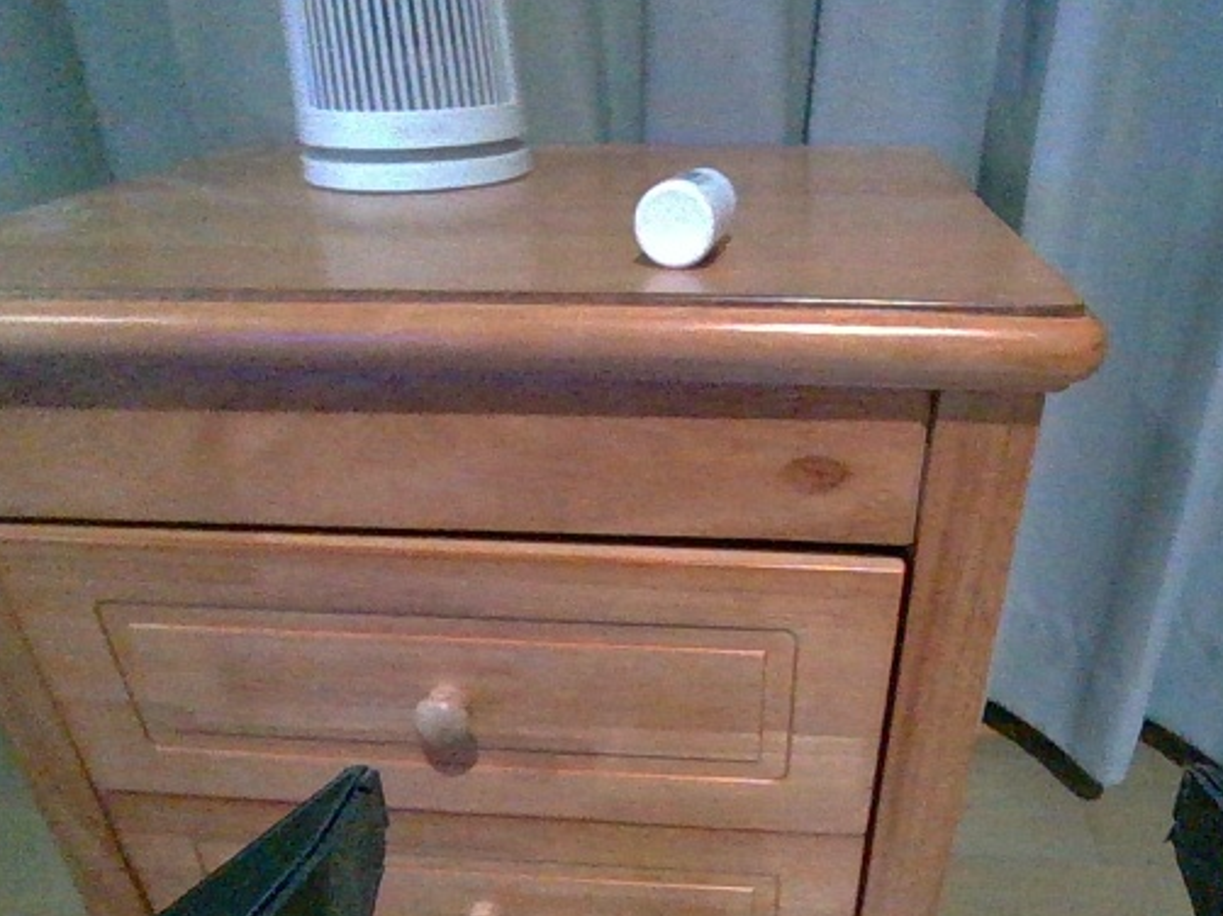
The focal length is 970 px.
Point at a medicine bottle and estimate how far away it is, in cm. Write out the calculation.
Location: (688, 215)
Edges: (667, 180), (706, 257)
Apparent size = √((706 - 667)² + (257 - 180)²) = 86 px
Real size ≈ 3.0 cm
Distance = focal length · real size / apparent size = 970 · 3.0 / 86 = 33.8 cm
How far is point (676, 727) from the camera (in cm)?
43.3
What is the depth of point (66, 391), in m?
0.372
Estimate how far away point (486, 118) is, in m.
0.529
